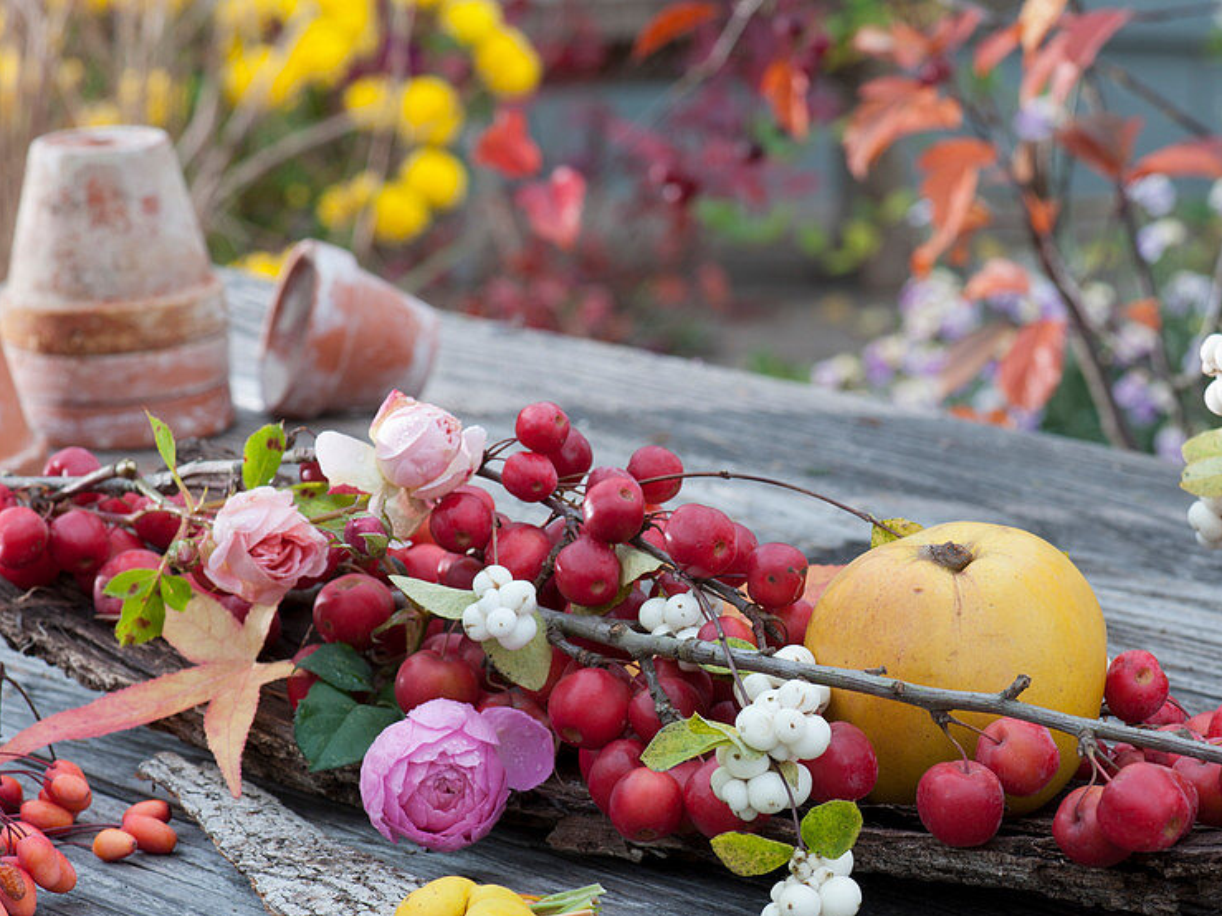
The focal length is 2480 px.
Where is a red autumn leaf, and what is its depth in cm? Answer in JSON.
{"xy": [184, 688], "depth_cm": 75.0}
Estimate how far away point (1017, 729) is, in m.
0.675
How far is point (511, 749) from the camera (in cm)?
72.5
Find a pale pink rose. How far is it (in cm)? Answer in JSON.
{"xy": [405, 458], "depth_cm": 72.6}
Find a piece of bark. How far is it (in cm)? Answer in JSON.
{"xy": [359, 888], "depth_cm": 69.7}
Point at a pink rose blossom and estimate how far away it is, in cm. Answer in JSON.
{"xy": [450, 772], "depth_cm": 71.1}
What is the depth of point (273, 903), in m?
0.689
